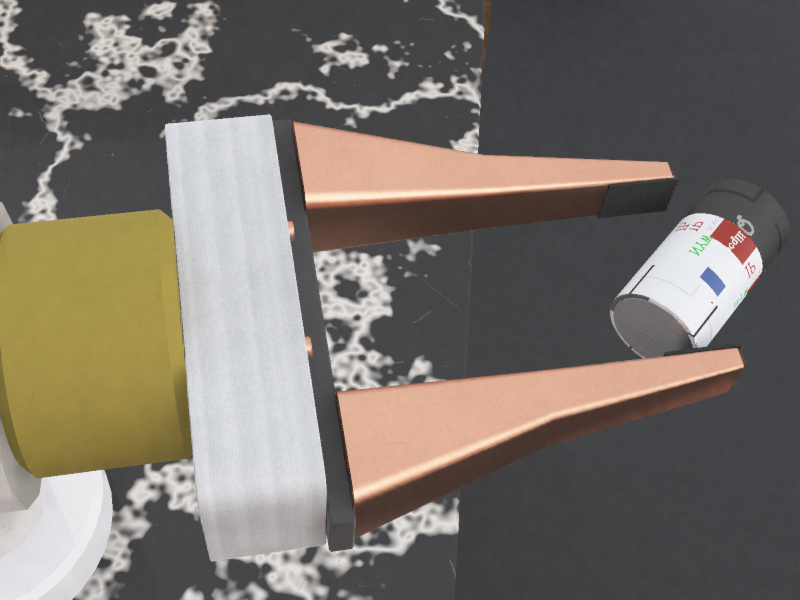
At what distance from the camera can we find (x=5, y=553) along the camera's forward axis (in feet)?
1.844

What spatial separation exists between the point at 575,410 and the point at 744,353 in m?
1.587

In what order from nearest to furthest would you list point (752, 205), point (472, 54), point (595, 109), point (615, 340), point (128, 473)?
point (752, 205), point (128, 473), point (472, 54), point (615, 340), point (595, 109)

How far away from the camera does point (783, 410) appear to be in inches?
67.84

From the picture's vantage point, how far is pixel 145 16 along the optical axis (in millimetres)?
836

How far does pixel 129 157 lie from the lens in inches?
29.87

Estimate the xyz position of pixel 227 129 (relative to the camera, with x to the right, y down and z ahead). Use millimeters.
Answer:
(-45, -44, 297)

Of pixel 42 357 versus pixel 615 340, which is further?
pixel 615 340

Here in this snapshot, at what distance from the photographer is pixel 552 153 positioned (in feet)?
6.581

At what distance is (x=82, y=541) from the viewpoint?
0.570 m

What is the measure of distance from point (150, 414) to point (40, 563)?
341mm

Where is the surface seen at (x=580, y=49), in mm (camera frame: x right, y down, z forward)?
(342, -474, 2157)

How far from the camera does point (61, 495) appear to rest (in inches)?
22.92

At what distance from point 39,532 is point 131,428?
34.3 centimetres

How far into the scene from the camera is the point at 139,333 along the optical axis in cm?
25.5

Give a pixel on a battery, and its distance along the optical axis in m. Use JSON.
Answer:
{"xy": [701, 270], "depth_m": 0.291}

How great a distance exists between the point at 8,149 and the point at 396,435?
1.894 feet

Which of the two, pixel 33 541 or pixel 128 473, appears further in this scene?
pixel 128 473
